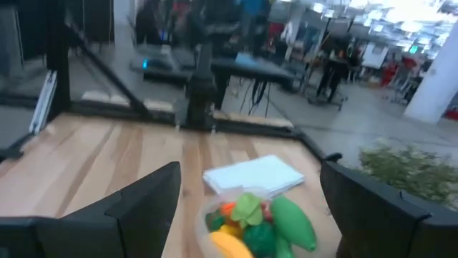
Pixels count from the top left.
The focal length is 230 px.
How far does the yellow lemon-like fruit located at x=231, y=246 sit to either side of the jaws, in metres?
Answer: 0.008 to the left
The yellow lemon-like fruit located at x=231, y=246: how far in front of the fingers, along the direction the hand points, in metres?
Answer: 0.150
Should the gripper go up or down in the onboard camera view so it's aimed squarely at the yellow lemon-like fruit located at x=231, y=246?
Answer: down
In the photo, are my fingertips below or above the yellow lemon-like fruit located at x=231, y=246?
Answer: above
